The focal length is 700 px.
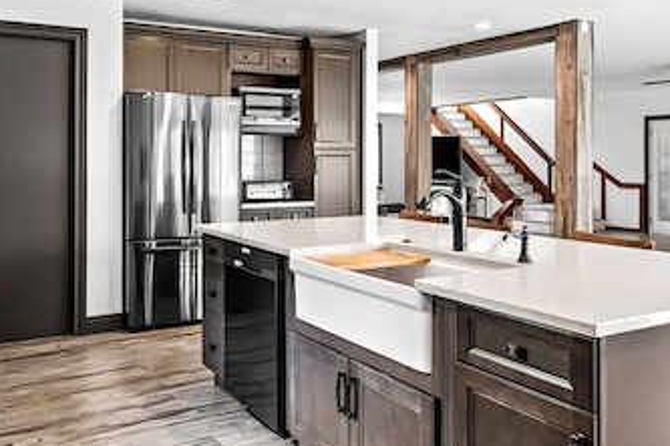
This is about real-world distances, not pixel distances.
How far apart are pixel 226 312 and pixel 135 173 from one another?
1.78 metres

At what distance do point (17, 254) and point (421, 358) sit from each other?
11.6 feet

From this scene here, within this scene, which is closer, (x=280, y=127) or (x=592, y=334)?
(x=592, y=334)

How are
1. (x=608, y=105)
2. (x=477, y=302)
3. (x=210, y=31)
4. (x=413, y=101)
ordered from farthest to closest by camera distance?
(x=608, y=105)
(x=413, y=101)
(x=210, y=31)
(x=477, y=302)

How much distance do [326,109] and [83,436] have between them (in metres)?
3.65

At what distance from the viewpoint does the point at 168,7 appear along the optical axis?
512 centimetres

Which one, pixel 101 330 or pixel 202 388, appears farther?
pixel 101 330

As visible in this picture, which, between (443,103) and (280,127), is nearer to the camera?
(280,127)

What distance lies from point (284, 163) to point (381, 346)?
4.16 m

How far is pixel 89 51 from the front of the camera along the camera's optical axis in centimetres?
477

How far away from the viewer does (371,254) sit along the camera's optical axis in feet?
10.3

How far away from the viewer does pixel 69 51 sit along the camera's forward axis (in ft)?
15.6

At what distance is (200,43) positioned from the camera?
5495 millimetres

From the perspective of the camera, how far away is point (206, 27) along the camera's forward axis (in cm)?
580

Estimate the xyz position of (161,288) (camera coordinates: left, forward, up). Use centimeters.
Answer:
(126, 505, -47)

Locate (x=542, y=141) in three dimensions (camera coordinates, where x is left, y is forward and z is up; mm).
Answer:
(-3900, 13277, 1570)

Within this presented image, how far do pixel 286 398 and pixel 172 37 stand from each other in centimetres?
333

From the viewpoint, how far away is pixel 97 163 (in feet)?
16.0

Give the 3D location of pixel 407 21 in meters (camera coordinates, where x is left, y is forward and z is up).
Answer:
(-0.60, 5.76, 1.71)

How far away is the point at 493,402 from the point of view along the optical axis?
1929mm

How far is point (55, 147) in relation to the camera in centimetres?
478

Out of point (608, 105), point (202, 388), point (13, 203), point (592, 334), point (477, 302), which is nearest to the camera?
point (592, 334)

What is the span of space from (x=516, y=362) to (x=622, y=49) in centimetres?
627
